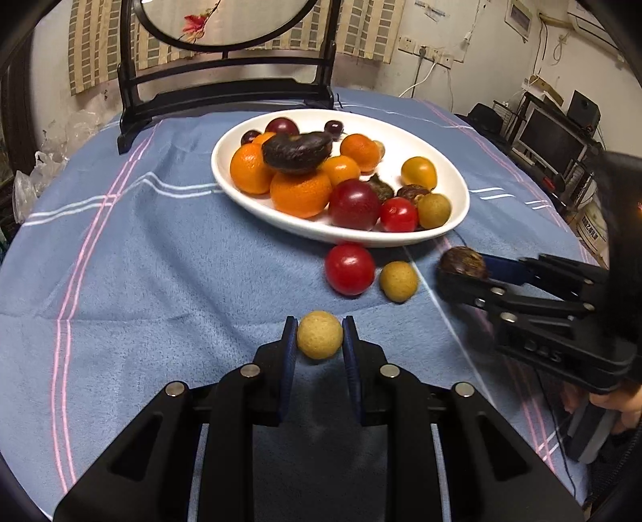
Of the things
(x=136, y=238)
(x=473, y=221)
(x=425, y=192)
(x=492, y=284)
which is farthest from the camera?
(x=473, y=221)

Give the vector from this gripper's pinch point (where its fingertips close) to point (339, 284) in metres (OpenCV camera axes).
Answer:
(0.013, -0.023, 0.016)

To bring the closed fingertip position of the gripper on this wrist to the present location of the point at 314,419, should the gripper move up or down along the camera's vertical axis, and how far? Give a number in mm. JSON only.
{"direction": "down", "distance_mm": 44}

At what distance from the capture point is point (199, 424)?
0.206 feet

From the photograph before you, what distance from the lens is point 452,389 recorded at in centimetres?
6.3

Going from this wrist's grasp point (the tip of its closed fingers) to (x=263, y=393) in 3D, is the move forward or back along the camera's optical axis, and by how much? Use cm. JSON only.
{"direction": "back", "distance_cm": 6.1}

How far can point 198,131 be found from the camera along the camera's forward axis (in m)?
0.29

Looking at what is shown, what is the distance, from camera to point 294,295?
15.3 centimetres

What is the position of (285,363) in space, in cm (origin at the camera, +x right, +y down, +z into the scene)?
(-1.2, 3.6, 8.4)

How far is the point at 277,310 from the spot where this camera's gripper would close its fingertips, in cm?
2.9

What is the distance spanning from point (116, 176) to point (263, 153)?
0.719 feet

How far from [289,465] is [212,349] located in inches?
2.86

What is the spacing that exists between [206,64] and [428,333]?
0.45 metres

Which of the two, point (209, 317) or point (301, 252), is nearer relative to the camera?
point (209, 317)

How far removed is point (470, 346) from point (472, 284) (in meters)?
0.05

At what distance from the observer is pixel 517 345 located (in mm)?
83

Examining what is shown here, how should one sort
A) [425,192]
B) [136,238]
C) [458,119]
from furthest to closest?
1. [458,119]
2. [425,192]
3. [136,238]

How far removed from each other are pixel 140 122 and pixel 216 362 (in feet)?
1.40

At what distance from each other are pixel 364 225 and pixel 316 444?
0.14 m

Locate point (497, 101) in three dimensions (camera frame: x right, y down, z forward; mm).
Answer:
(1137, -1026, 997)

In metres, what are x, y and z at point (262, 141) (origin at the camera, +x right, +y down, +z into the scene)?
(-0.052, -0.112, 0.204)

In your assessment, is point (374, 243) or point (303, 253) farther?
point (303, 253)

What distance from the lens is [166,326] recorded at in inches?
4.84

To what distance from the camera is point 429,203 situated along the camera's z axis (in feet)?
0.52

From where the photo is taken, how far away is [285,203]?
168 millimetres

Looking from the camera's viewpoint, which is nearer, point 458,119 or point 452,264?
point 452,264

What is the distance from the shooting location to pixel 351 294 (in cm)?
15.1
